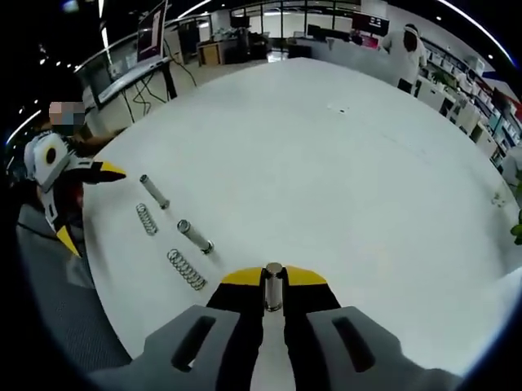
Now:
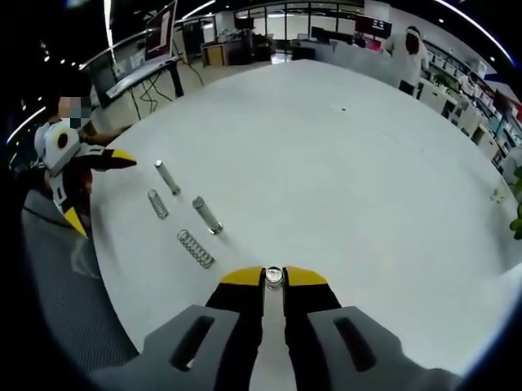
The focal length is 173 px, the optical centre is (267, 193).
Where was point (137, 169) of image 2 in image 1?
[127, 180]
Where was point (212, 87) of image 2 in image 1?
[206, 88]
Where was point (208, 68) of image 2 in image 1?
[203, 68]
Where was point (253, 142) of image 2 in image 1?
[245, 149]
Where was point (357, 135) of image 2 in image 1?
[357, 139]
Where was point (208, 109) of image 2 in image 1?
[200, 112]
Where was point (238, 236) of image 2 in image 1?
[230, 256]
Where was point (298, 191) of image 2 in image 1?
[294, 205]
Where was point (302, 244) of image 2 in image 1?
[297, 265]
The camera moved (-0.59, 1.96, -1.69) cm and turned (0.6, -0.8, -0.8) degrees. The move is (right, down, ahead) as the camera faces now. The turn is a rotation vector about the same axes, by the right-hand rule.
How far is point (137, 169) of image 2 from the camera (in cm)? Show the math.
Same point in image 1: (127, 180)
Lens distortion: too large to triangulate
Estimated depth ≈ 27.5 cm
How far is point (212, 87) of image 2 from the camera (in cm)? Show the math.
Same point in image 1: (206, 88)
Lens distortion: too large to triangulate
Estimated depth ≈ 52.0 cm
